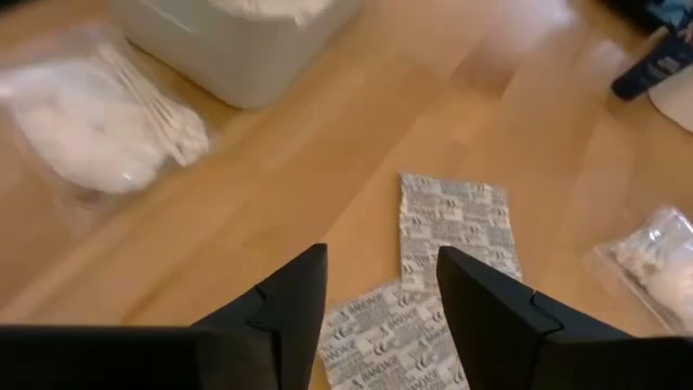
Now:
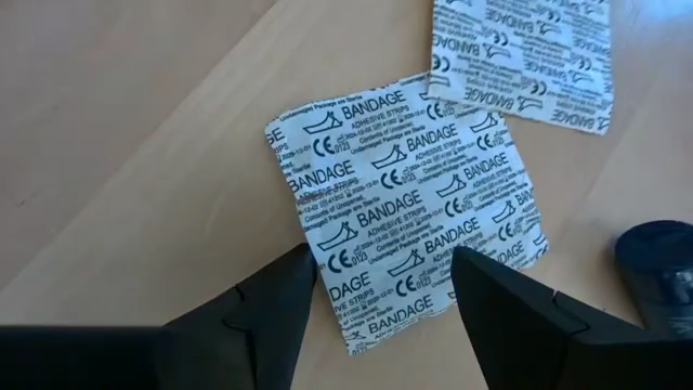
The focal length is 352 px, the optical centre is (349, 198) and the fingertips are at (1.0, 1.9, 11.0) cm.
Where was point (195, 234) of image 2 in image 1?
out of view
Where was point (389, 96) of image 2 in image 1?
[375, 297]
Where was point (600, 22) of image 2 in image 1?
[505, 228]
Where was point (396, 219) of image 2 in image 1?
[385, 375]
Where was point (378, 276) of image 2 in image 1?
out of view
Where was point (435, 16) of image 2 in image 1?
[401, 244]
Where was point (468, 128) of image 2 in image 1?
[425, 309]
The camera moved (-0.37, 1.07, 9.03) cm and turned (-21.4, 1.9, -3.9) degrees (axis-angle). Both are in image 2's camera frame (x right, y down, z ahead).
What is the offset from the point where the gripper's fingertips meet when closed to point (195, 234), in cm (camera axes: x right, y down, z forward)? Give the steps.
Same point in image 1: out of view, so can't triangulate
Depth by eye ~ 9.2 cm
Right of the camera = (x - centre x) * depth / focal length = (195 - 349) * 9.2 / 352 = -4.0 cm
Down from the camera = (y - centre y) * depth / focal length = (234 - 198) * 9.2 / 352 = 0.9 cm
Offset = (right, down, depth) - fingertips = (-4.0, 0.9, 9.2) - (1.0, 1.9, 11.0) = (-5.0, -1.0, -1.8) cm
If I closed now, would that point be between the fingertips? no
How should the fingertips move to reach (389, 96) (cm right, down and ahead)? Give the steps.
Same point in image 1: (375, 297)
Lens distortion: small
Without the rotation = (375, 297) rotated by (21.4, -1.9, 3.9) degrees = (360, 164)
Shift in y = 164 - 96 = 68 px
Pixels from centre = 164 - 198 = -34 px
Depth = (focal length * move down - pixels from centre * move ahead) / shift = (352 * 1.07 - (-34) * 9.03) / 68 = (376.64 - (-307.02)) / 68 = 683.66 / 68 = 10.1 cm
Right of the camera = (x - centre x) * depth / focal length = (389 - 349) * 10.1 / 352 = 1.1 cm
Down from the camera = (y - centre y) * depth / focal length = (96 - 198) * 10.1 / 352 = -2.9 cm
Offset = (right, down, depth) - fingertips = (1.1, -2.9, 10.1) - (1.0, 1.9, 11.0) = (0.1, -4.8, -0.9) cm
If I closed now, would that point be between the fingertips? no
